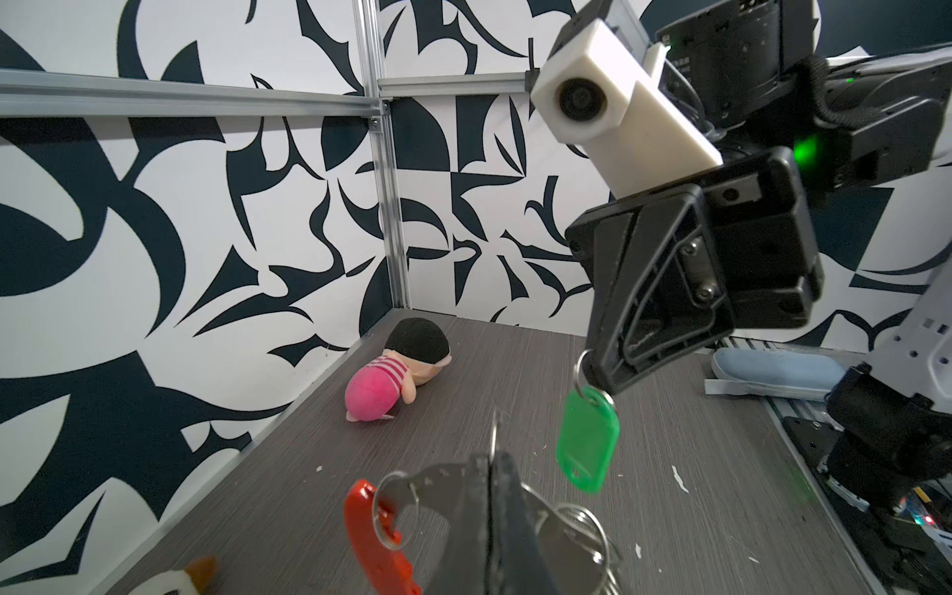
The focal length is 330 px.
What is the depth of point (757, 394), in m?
0.541
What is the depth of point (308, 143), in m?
0.557
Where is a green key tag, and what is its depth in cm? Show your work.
Position in the image: (587, 443)
Opposite edges: (560, 432), (615, 444)
Span in the image = sqrt((615 - 560)**2 + (444 - 432)**2) = 56 px
True span ~ 2.1 cm
Depth = focal length * true span / span in the image = 330 * 2.1 / 56 = 12.4 cm
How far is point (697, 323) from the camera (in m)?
0.148
